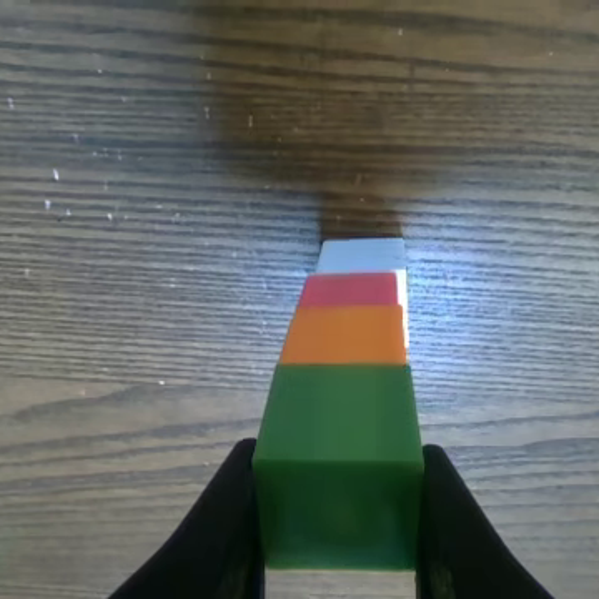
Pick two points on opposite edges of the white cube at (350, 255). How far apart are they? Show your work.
Real size ≈ 2.6 cm
Endpoints: (320, 255), (405, 255)
Size in pixels = 405 - 320 = 85 px
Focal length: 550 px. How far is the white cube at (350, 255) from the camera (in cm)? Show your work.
Distance = focal length * real size / size in pixels = 550 * 2.6 / 85 = 16.8 cm
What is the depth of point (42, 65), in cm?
15.7
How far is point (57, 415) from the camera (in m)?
0.21
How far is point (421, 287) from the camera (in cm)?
18.1
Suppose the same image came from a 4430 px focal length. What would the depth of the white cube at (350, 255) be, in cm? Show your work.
Distance = focal length * real size / size in pixels = 4430 * 2.6 / 85 = 135.5 cm
